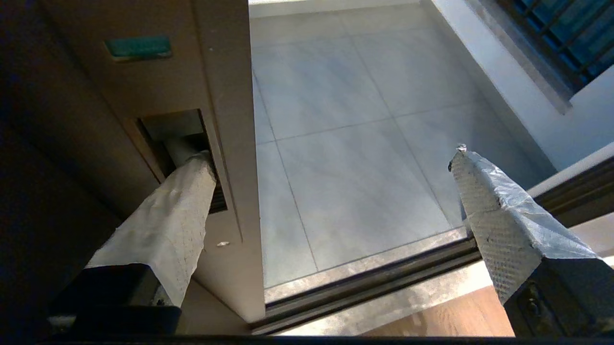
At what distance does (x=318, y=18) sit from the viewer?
5.630 ft

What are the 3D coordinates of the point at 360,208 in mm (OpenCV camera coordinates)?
(220, 135, 1258)

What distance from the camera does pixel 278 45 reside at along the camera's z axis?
1.592 meters

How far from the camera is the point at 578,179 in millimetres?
822

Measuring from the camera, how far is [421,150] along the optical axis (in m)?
1.418

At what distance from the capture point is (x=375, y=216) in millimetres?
1249

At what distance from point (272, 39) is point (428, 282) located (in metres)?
1.343

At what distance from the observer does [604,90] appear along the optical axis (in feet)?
3.686

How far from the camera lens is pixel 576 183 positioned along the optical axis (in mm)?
831

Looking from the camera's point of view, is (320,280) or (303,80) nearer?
(320,280)

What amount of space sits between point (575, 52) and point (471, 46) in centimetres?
42.0

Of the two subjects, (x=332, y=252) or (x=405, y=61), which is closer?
(x=332, y=252)

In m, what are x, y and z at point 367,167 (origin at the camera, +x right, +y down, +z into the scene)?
(0.264, -0.030, 1.346)

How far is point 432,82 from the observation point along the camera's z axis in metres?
1.606

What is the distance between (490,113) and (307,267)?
1197mm

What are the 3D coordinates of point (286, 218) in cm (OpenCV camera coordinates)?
(-7.9, 16.7, 120.0)

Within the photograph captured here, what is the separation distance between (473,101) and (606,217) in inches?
35.81

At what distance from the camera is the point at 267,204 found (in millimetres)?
1214

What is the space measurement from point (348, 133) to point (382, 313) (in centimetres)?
75.5

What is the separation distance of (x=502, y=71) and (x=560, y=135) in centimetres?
38.4

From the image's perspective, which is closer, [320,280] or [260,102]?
[320,280]
